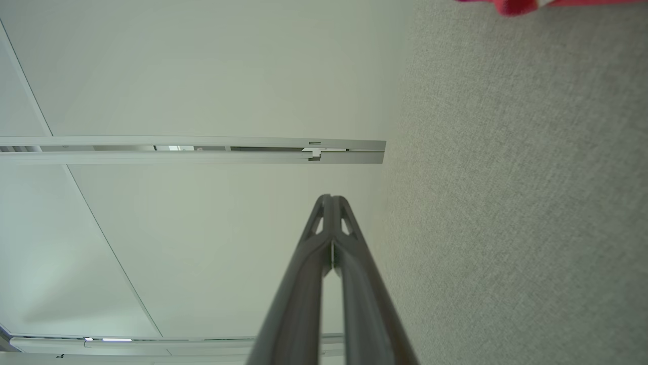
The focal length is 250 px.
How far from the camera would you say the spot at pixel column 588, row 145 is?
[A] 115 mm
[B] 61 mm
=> [A]
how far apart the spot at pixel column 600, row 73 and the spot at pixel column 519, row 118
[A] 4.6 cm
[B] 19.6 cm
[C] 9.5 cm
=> [A]
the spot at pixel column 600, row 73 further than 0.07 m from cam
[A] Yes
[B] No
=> [A]
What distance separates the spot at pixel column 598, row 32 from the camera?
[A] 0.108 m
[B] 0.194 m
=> [A]
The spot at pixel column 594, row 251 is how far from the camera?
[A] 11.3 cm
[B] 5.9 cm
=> [A]
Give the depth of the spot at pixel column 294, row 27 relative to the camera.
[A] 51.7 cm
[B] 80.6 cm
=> [A]
